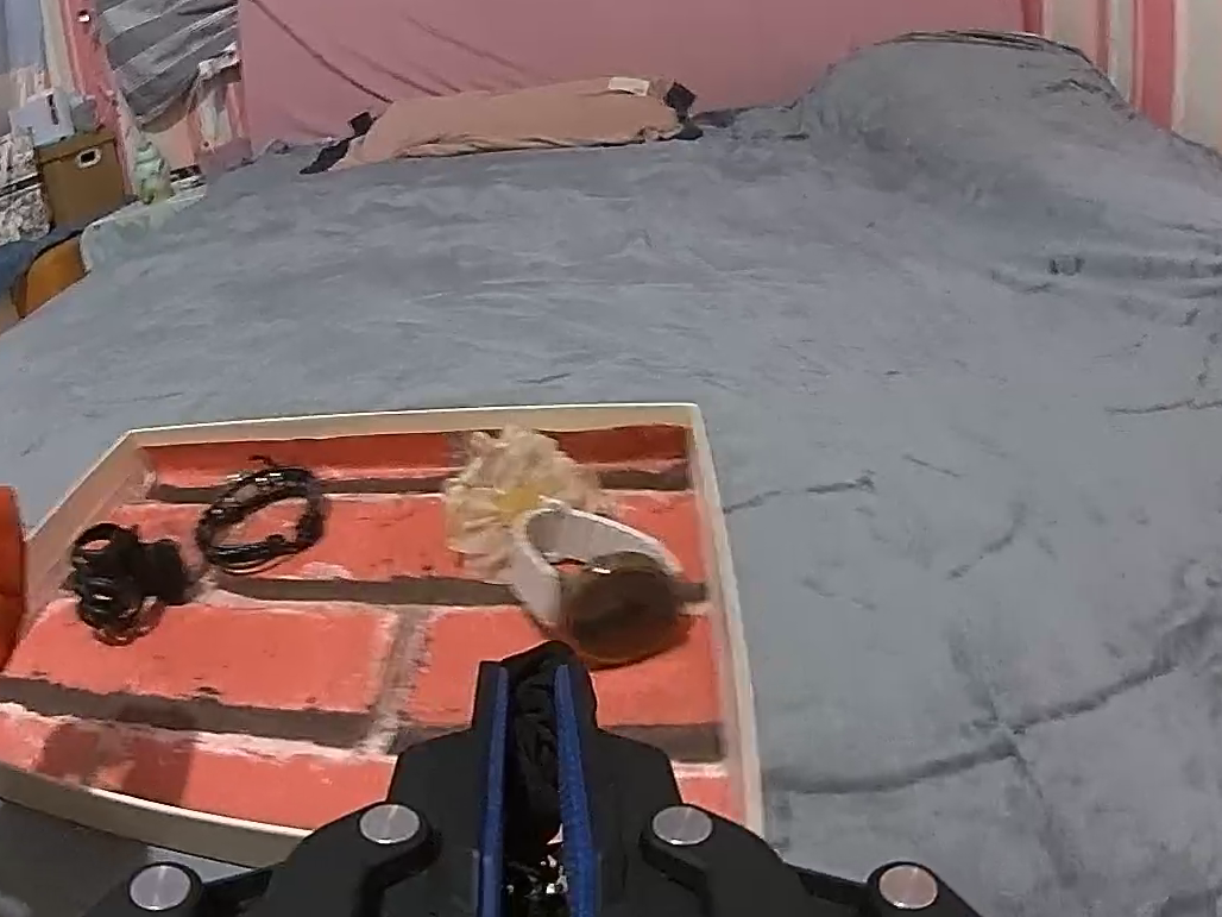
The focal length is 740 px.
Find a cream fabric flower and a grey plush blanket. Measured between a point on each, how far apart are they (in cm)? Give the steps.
Cream fabric flower: pixel (518, 468), depth ≈ 32.5 cm
Grey plush blanket: pixel (1093, 451), depth ≈ 33.2 cm
Gap in the image plane ≈ 33.4 cm
Depth gap = 33.2 − 32.5 = 0.7 cm
Total distance = √(gap in the image plane² + depth gap²) = √(33.4² + 0.7²) = 33.4 cm
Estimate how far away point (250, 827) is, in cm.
18.2
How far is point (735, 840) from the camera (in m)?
0.070
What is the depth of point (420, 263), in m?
0.708
